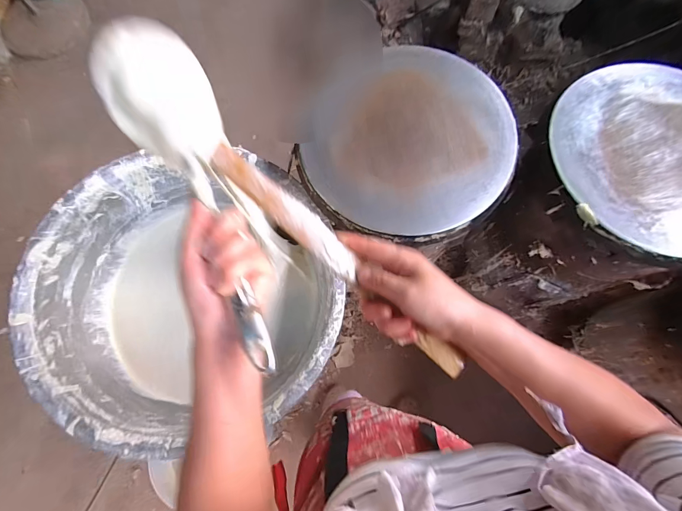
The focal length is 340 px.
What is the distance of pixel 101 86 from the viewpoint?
12.63 inches

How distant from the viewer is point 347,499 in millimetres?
264

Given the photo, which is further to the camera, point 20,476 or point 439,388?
point 20,476

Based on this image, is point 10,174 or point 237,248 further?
point 10,174

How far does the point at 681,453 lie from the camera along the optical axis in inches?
9.68

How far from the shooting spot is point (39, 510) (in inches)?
45.90

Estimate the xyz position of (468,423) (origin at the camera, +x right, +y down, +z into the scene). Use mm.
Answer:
(326, 429, 875)

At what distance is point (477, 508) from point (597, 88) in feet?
2.29

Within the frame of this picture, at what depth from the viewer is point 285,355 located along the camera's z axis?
0.67 metres

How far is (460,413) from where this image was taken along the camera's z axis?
889 millimetres

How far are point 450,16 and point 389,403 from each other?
1.69 metres

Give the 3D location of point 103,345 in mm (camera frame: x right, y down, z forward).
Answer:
(-481, 183, 692)

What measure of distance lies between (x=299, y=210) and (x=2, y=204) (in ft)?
5.87

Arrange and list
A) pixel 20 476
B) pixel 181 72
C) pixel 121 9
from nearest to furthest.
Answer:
pixel 181 72 < pixel 20 476 < pixel 121 9

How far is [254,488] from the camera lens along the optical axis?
29.7 cm

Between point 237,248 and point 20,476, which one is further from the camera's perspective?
point 20,476

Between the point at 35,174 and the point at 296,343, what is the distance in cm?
152.9

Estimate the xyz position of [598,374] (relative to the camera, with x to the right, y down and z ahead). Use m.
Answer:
(0.232, 0.107, 0.308)

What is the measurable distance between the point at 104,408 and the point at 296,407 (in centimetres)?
74.5

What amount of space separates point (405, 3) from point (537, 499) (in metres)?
2.07

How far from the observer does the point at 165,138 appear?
1.049 feet

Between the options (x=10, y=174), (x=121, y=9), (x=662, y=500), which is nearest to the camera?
(x=662, y=500)

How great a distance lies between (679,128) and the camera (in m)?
0.57
